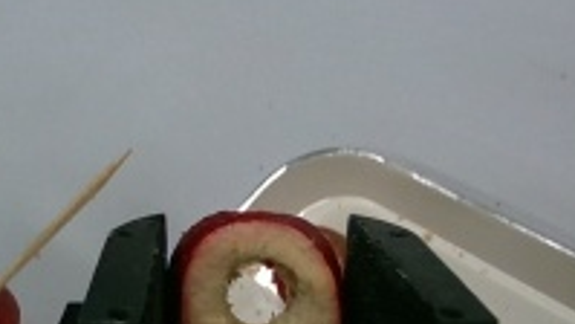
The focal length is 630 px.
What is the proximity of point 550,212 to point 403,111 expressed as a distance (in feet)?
0.21

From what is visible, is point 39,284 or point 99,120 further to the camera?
point 99,120

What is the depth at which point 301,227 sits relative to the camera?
8.2 centimetres

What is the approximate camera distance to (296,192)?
226 millimetres

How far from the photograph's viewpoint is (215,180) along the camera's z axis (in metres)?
0.25

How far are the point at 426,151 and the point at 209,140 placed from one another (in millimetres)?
90

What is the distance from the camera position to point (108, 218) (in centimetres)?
26.0

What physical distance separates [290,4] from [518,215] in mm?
151

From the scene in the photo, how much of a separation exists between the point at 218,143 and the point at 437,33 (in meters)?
0.10

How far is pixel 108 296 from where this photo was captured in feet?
0.24

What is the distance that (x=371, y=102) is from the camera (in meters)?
0.25

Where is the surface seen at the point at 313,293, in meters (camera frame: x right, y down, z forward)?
(0.003, 0.017, 0.079)

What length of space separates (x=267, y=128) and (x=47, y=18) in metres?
0.19

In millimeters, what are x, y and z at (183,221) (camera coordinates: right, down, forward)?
(-42, 24, 246)

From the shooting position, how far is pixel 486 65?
0.808ft

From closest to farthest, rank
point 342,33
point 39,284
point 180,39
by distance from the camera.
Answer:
point 39,284 → point 342,33 → point 180,39

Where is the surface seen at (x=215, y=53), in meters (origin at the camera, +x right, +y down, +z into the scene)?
(-0.035, -0.051, 0.300)

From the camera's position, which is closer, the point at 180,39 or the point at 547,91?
the point at 547,91

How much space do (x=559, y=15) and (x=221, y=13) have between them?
0.15 metres

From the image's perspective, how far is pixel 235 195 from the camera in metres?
0.25

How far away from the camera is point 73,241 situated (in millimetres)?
258

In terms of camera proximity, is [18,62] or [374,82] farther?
[18,62]

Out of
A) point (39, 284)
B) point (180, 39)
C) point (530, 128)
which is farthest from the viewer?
point (180, 39)
